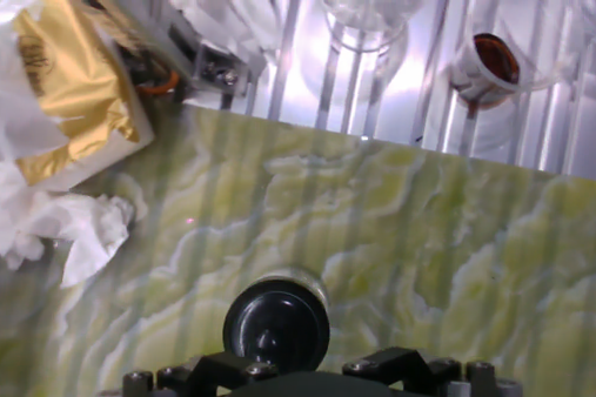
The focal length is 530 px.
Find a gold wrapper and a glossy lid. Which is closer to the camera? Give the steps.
Gold wrapper: at (52, 81), depth ≈ 35.8 cm
Glossy lid: at (275, 327), depth ≈ 28.4 cm
Depths: 28.4 < 35.8
Closer: glossy lid
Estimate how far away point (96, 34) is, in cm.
37.2
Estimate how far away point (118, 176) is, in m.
0.42
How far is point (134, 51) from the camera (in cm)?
33.3
